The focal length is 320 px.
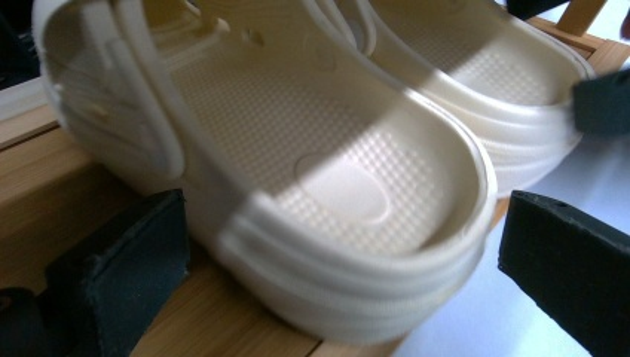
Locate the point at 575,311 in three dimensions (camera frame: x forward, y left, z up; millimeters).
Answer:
(69, -56, -29)

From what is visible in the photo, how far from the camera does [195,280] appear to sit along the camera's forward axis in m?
0.13

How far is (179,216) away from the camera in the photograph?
8.0 centimetres

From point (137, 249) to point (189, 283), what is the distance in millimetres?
75

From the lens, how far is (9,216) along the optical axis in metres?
0.15

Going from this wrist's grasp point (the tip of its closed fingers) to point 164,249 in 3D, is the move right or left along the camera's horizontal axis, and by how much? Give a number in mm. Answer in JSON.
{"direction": "left", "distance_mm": 44}

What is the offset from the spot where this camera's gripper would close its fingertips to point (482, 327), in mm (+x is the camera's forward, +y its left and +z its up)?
(18, -59, -54)

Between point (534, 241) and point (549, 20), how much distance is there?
0.29 metres

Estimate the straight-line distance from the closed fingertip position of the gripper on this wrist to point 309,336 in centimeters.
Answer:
5.5

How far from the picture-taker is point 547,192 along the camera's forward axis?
176mm

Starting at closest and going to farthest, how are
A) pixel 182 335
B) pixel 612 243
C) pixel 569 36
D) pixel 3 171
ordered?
pixel 612 243
pixel 182 335
pixel 3 171
pixel 569 36

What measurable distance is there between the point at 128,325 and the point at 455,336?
0.392ft

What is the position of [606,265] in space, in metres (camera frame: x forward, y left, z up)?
(0.063, -0.058, -0.017)

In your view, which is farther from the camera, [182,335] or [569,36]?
[569,36]

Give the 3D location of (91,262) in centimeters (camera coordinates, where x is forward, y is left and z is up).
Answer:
(5.6, 3.9, -1.5)

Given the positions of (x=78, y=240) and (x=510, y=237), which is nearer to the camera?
(x=510, y=237)

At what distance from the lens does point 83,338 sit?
0.178ft

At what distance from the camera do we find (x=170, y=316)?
124mm

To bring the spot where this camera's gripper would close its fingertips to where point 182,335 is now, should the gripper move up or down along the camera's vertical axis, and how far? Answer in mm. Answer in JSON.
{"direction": "down", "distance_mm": 51}

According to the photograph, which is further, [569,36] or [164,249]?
[569,36]

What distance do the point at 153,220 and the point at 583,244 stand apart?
0.302ft

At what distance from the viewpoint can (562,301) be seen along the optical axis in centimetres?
7.2

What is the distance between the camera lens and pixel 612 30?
11.48 inches

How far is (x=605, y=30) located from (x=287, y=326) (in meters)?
0.37

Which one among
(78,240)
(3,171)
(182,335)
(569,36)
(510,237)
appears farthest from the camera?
(569,36)

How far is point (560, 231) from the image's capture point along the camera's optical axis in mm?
72

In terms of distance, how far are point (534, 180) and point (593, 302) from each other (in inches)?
5.33
